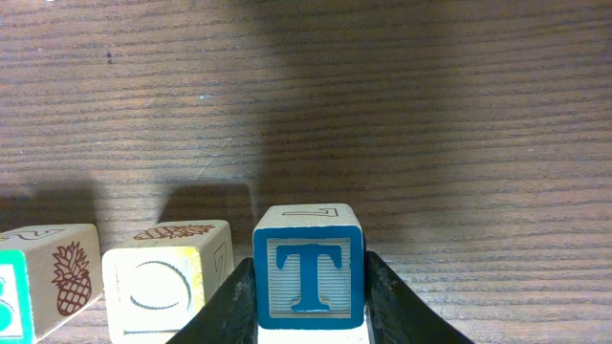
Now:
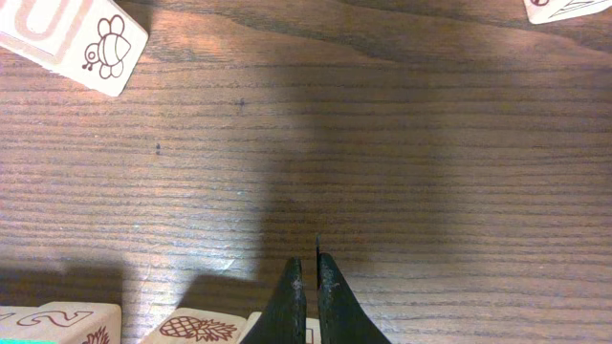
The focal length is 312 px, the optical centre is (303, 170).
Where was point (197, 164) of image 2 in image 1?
[153, 70]
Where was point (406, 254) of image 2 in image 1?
[385, 148]
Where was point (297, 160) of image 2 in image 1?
[261, 55]
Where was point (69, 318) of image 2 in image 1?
[39, 234]
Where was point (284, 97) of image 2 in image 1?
out of view
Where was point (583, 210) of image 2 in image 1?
[579, 84]
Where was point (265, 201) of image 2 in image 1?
[230, 103]
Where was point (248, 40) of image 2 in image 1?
out of view
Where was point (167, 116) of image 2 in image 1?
[114, 19]
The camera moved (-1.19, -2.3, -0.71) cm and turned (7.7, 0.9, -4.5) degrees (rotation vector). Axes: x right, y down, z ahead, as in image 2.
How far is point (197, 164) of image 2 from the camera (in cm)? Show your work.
Match in image 1: (153, 70)
Lens distortion: small
Corrected for the turn = (153, 70) rotated by (-7.7, -0.9, 4.5) degrees = (159, 103)
Parallax in y = 103 - 164 = -61 px
Pixels from centre = 103 - 170 = -67 px
Depth = (focal length × move down - pixels from centre × move ahead) / parallax = (312 × (-2.3) - (-67) × (-0.71)) / (-61) = (-717.6 - 47.57) / (-61) = -765.17 / (-61) = 12.5 cm
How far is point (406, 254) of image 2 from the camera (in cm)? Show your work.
Match in image 1: (385, 148)
Lens distortion: small
Corrected for the turn = (385, 148) rotated by (-7.7, -0.9, 4.5) degrees = (380, 196)
Parallax in y = 196 - 254 = -58 px
Pixels from centre = 196 - 170 = 26 px
Depth = (focal length × move down - pixels from centre × move ahead) / parallax = (312 × (-2.3) - 26 × (-0.71)) / (-58) = (-717.6 - (-18.46)) / (-58) = -699.14 / (-58) = 12.1 cm
